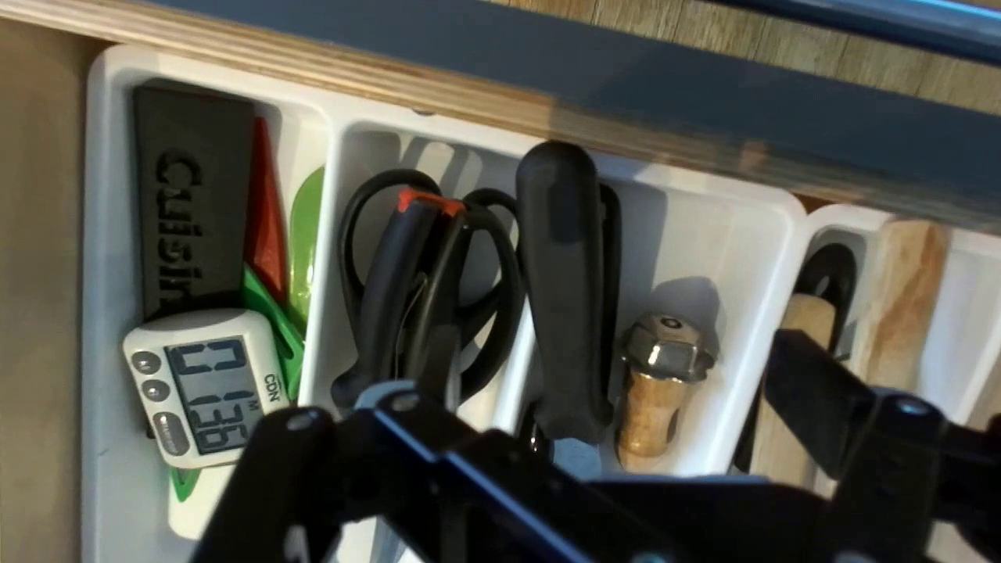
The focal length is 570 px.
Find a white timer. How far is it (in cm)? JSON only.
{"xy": [206, 388], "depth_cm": 27.1}
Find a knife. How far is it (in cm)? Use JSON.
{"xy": [558, 288], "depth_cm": 21.4}
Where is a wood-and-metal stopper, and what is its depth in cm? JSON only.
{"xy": [660, 383], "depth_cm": 25.3}
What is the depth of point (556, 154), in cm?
19.2
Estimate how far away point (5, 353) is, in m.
0.217
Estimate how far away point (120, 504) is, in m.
0.285
